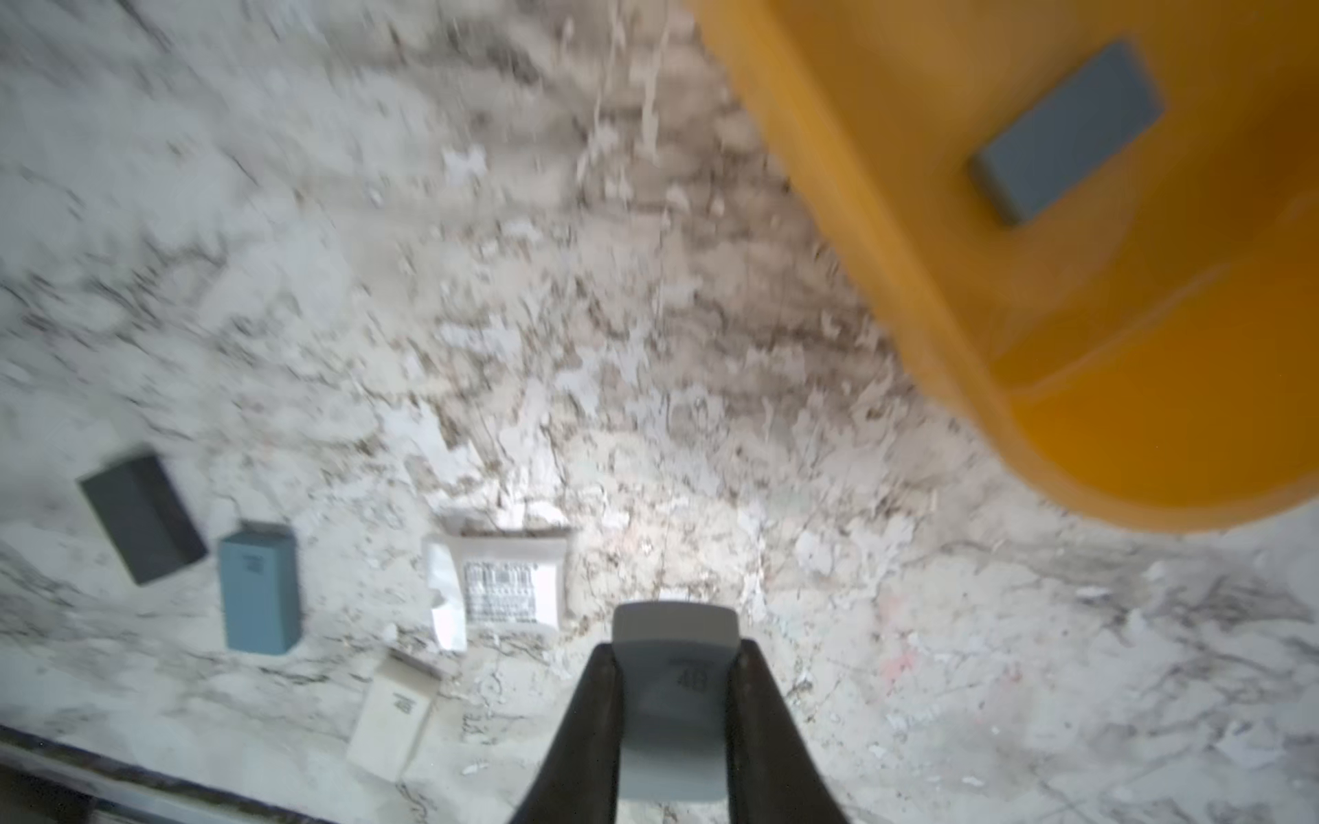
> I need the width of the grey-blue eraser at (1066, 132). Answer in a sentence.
It measures about 0.026 m.
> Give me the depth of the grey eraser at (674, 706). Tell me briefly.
Estimated at 0.088 m.
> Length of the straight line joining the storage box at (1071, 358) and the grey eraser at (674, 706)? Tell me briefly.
Roughly 0.162 m in a straight line.
